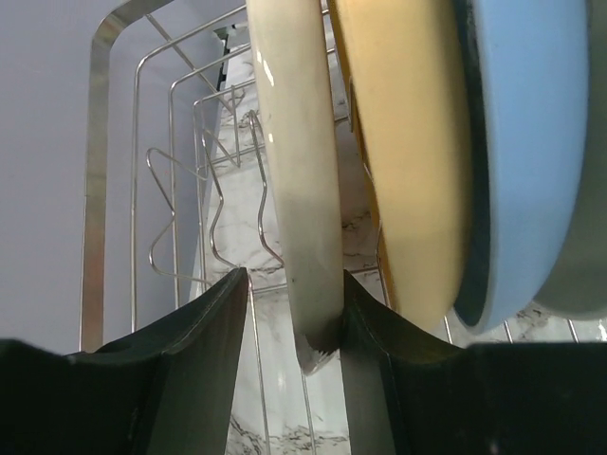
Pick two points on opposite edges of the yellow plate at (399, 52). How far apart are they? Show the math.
Real size ≈ 2.3 cm
Opposite edges: (368, 167), (469, 148)
Size in the image = √((469 − 368)² + (167 − 148)²) = 103 px
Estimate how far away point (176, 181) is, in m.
0.317
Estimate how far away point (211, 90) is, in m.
0.336
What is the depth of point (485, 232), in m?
0.092
